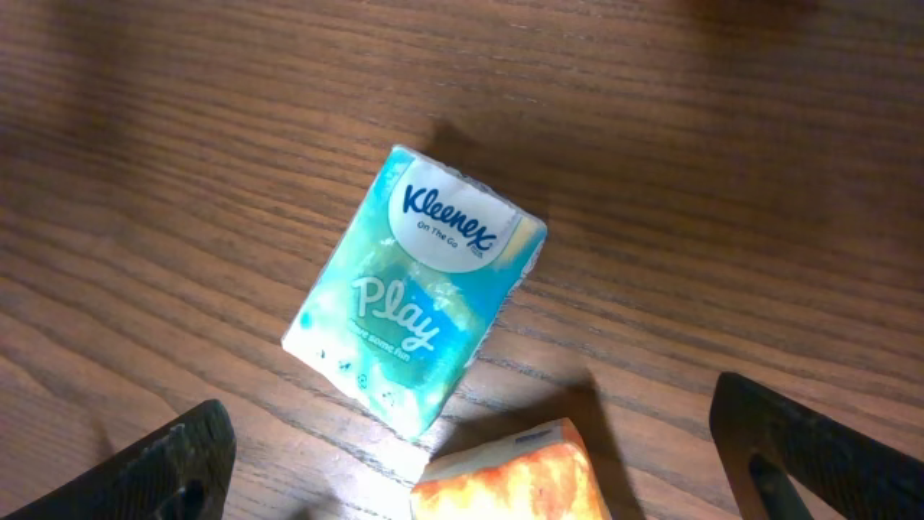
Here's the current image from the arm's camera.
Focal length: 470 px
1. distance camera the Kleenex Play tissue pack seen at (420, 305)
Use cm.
That's 13.3 centimetres.
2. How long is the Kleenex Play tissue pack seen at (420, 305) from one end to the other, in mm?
Best guess, 73 millimetres.
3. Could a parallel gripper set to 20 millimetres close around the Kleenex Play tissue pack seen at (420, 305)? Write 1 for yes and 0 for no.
0
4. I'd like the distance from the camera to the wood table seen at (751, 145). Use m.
The wood table seen at (751, 145) sits about 0.145 metres away.
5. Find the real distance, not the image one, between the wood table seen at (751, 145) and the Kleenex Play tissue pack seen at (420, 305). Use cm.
About 11.3 centimetres, straight-line.
